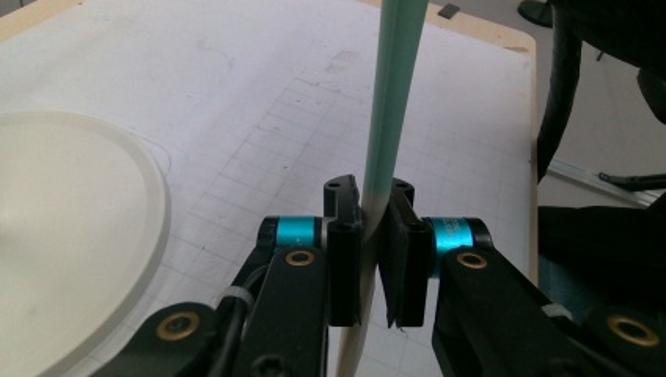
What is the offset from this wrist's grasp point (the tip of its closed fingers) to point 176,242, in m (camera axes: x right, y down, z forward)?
(-0.114, 0.029, 0.112)

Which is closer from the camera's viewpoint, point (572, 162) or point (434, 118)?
point (434, 118)

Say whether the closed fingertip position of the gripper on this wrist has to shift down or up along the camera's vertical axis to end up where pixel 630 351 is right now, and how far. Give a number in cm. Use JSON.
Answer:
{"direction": "down", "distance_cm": 1.7}

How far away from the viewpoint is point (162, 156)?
26.5cm

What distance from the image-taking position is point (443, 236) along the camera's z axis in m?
0.08

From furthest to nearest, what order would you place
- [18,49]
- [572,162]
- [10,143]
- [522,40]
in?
[572,162], [522,40], [18,49], [10,143]

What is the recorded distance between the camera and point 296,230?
0.274ft

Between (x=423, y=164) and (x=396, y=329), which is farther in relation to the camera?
(x=423, y=164)

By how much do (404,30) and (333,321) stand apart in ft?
0.22

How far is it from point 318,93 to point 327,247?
10.83 inches

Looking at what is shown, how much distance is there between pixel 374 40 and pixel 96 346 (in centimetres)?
38.3

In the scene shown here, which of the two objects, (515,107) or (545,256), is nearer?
(545,256)

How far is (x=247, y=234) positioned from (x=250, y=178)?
0.161 ft

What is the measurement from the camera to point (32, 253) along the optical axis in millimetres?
200

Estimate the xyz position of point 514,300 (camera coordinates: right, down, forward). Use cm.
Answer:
(3.2, 2.0, 6.0)

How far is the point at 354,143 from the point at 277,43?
0.16 meters

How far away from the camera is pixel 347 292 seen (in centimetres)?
8.1

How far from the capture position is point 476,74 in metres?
0.38

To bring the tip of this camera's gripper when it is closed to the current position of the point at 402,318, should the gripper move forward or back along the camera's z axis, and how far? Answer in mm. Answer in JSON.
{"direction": "back", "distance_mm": 31}

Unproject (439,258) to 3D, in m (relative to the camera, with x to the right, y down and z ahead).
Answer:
(0.024, 0.016, 0.079)

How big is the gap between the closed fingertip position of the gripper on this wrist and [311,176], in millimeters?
161

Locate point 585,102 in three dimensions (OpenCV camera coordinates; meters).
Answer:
(1.046, -0.354, 1.405)

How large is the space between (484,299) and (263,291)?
0.04 meters

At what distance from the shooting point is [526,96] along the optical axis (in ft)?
1.22

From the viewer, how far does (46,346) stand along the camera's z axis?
174 mm

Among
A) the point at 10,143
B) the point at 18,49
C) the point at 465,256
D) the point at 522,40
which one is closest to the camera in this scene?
the point at 465,256

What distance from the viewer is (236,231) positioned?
23.5 centimetres
